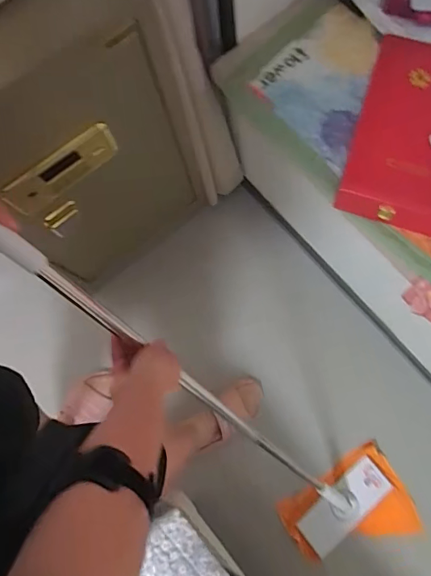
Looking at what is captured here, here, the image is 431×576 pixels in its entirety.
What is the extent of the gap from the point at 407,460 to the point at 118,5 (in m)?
1.342

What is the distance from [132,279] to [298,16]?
0.915 meters

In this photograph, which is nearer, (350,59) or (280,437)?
(350,59)

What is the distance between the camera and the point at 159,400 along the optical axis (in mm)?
469

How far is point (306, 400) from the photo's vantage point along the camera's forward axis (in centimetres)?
141.1

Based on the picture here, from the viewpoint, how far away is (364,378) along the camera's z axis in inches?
53.37

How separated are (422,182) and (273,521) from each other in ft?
2.978

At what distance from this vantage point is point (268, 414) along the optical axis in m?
1.440

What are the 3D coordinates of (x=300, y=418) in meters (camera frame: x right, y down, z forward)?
(0.268, 0.400, 1.410)

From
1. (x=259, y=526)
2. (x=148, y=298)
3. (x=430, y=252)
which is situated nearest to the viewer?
(x=430, y=252)

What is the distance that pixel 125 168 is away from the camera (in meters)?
1.270

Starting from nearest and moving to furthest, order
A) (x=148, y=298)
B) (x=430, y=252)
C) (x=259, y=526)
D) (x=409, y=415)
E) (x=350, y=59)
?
(x=430, y=252), (x=350, y=59), (x=259, y=526), (x=409, y=415), (x=148, y=298)

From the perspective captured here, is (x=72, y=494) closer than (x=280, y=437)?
Yes

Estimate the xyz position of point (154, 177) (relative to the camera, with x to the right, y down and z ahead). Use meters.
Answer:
(-0.180, -0.330, 1.292)

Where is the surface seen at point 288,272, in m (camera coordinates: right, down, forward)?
(0.230, -0.054, 1.381)

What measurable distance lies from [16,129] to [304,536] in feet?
3.549

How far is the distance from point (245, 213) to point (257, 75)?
1.877ft

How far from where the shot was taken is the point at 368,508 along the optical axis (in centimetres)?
109.4

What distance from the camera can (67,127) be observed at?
2.357 feet

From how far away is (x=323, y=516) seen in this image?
3.683 feet

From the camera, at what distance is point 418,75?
693 mm

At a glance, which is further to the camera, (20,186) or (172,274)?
(172,274)

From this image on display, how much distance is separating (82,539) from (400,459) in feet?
3.998
